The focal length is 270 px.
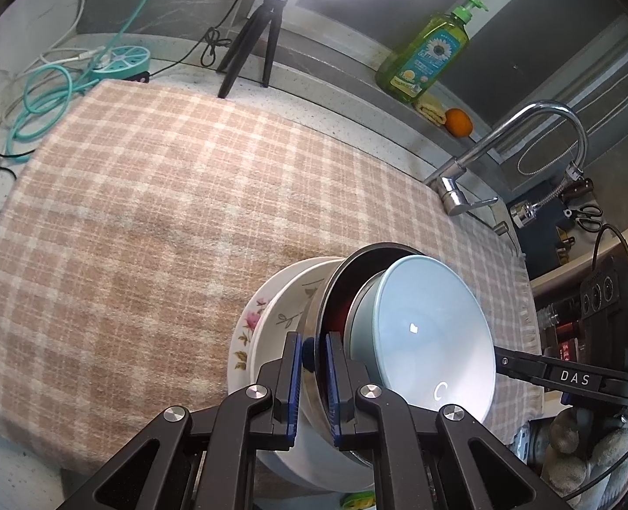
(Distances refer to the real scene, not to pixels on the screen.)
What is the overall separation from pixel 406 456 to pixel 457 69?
74.4 cm

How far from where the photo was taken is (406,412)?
0.210 feet

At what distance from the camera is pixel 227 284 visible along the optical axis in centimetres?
21.3

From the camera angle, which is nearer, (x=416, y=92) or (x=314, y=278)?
(x=314, y=278)

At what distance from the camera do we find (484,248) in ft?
1.49

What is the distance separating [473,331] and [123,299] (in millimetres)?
256

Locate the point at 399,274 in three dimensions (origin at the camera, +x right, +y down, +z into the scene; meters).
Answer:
(0.044, 0.010, 0.135)

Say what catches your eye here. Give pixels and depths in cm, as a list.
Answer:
- green soap bottle (428, 58): 35.0 cm
- floral plate (245, 329): 17.7 cm
- checked cloth (144, 207): 20.2 cm
- light blue bowl (428, 329): 14.4 cm
- faucet (500, 131): 31.5 cm
- white leaf-pattern bowl (293, 303): 18.5 cm

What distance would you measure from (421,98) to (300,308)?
1.652ft

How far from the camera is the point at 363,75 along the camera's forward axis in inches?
17.22

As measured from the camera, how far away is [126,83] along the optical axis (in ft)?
0.80

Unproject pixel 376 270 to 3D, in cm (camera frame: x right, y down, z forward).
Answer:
(3.8, 0.9, 16.1)

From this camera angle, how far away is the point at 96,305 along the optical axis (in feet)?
0.51

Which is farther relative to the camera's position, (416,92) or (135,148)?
(416,92)

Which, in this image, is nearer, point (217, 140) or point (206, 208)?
point (206, 208)

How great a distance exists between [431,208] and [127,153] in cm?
43.1

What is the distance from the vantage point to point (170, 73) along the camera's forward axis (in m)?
0.34

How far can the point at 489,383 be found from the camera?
127 mm
